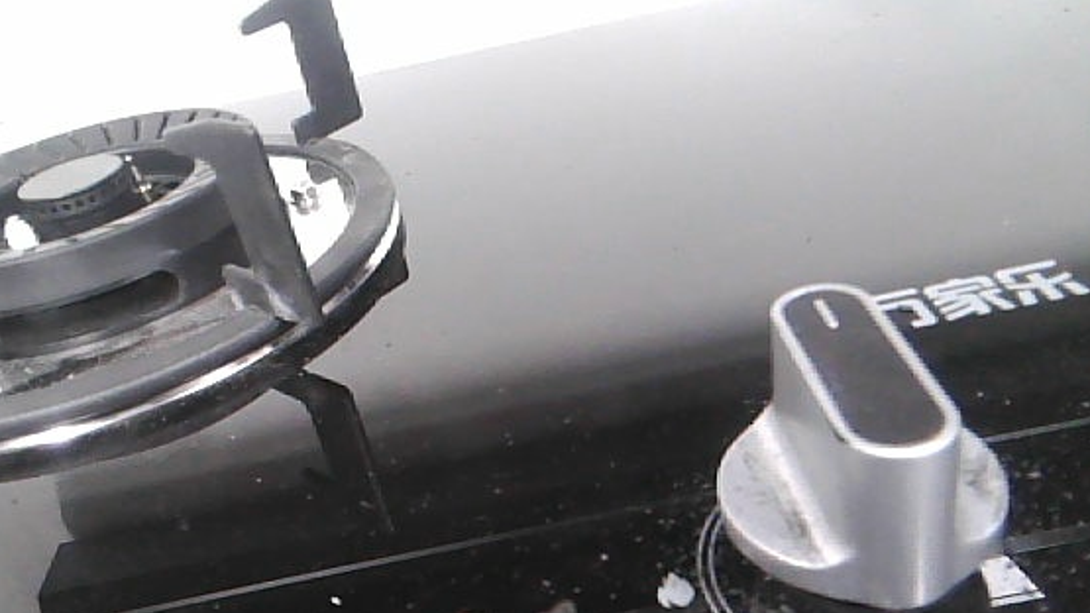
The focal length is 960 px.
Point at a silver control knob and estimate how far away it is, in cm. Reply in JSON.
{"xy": [861, 496], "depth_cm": 13.1}
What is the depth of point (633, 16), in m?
0.504
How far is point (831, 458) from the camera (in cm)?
13.5
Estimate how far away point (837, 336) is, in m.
0.146
